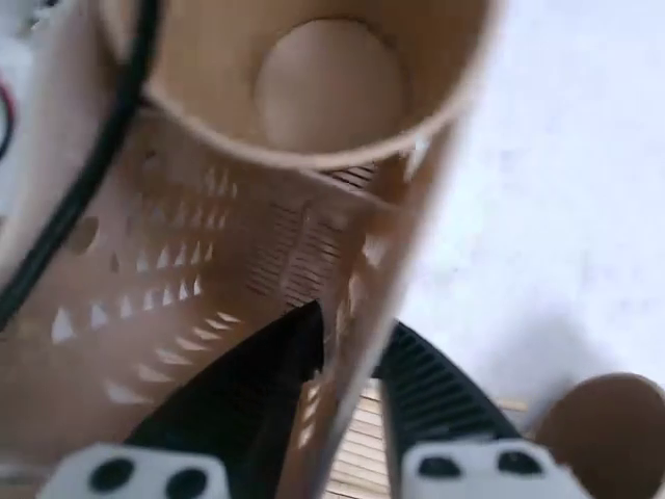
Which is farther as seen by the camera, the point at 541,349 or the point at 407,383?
the point at 541,349

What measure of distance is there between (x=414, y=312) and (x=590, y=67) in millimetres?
150

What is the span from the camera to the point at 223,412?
91mm

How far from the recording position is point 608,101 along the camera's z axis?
233mm

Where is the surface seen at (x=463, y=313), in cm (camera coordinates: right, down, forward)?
(6.3, 3.3, 24.0)

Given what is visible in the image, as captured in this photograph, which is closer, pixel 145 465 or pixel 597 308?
pixel 145 465

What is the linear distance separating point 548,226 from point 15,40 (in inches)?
11.78

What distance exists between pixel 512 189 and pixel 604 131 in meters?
0.052

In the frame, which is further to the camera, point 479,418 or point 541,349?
point 541,349

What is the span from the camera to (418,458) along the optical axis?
7.7 centimetres

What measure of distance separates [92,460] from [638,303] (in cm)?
24.8

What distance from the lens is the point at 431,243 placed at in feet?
0.789

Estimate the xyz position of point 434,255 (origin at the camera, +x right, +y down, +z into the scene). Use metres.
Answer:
(0.048, 0.003, 0.241)

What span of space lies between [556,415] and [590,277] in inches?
2.84

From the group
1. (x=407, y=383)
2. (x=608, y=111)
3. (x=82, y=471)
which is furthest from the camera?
(x=608, y=111)

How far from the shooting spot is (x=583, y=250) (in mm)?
236

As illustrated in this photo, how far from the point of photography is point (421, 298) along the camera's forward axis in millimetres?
242

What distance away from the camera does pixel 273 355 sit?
4.42 inches

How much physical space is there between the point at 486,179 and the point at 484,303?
0.063m

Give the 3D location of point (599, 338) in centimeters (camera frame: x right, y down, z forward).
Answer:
(13.0, 4.5, 23.9)

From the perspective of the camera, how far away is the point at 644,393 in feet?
0.736

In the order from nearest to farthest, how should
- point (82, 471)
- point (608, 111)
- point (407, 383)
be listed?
1. point (82, 471)
2. point (407, 383)
3. point (608, 111)

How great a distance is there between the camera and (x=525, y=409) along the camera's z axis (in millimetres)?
241
